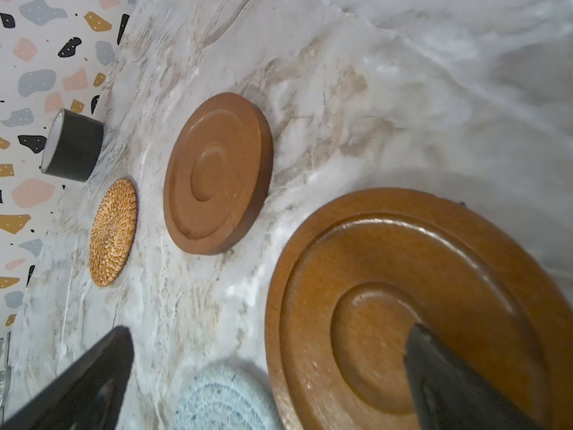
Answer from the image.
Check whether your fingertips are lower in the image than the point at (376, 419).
nope
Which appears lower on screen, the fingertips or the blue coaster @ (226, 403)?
the blue coaster @ (226, 403)
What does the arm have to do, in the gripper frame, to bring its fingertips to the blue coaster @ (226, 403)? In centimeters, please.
left: 2.1 cm, down: 7.7 cm and forward: 2.1 cm
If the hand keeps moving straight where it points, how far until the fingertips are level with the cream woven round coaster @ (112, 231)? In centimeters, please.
18.3 cm
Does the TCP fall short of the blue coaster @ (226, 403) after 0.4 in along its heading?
yep
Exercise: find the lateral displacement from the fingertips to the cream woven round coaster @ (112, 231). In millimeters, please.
left: 163 mm
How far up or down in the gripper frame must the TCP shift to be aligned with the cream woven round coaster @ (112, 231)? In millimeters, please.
down: 92 mm
